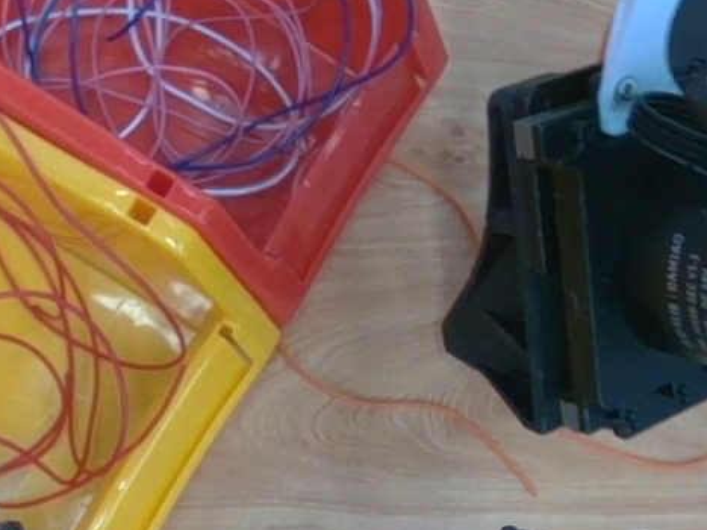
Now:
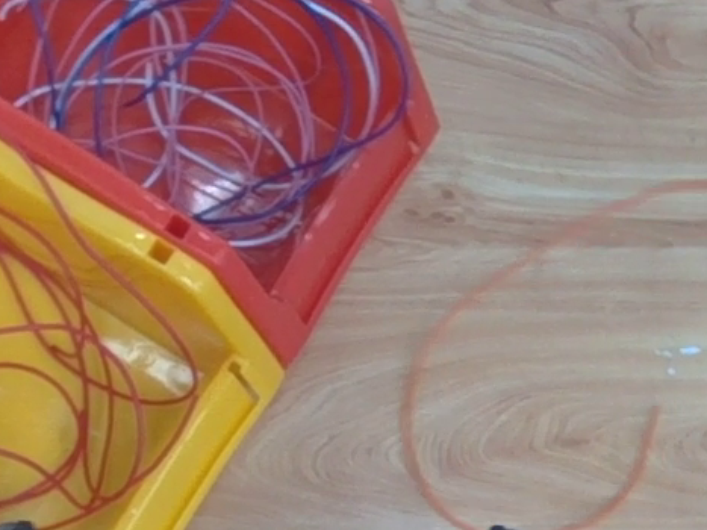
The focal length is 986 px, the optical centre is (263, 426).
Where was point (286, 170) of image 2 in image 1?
[283, 108]
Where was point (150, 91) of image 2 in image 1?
[133, 23]
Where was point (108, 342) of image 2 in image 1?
[95, 297]
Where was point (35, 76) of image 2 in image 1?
[7, 8]
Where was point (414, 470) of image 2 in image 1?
[419, 431]
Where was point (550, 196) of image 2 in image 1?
hidden
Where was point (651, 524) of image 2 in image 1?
[669, 484]
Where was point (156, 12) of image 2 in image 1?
out of view
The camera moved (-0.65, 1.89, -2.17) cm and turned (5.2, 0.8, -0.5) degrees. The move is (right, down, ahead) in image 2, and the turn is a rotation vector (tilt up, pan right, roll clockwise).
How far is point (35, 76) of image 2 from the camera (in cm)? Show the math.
Match in image 1: (7, 8)
Lens distortion: small
Corrected for the turn = (7, 8) rotated by (-5.2, -0.8, 0.5) degrees = (4, 106)
Disparity in x = 4 − 35 = -31 px
Pixels from centre = 4 − 263 = -259 px
Depth = (focal length × move right − pixels from centre × move ahead) ÷ disparity = (986 × (-0.65) − (-259) × (-2.17)) ÷ (-31) = (-640.9 − 562.03) ÷ (-31) = -1202.93 ÷ (-31) = 38.8 cm
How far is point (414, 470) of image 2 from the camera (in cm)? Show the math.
Match in image 1: (419, 431)
Lens distortion: small
Corrected for the turn = (419, 431) rotated by (-5.2, -0.8, 0.5) degrees = (405, 522)
Disparity in y = 522 − 470 = 52 px
Pixels from centre = 522 − 426 = 96 px
Depth = (focal length × move down − pixels from centre × move ahead) ÷ disparity = (986 × 1.89 − 96 × (-2.17)) ÷ 52 = (1863.54 − (-208.32)) ÷ 52 = 2071.86 ÷ 52 = 39.8 cm
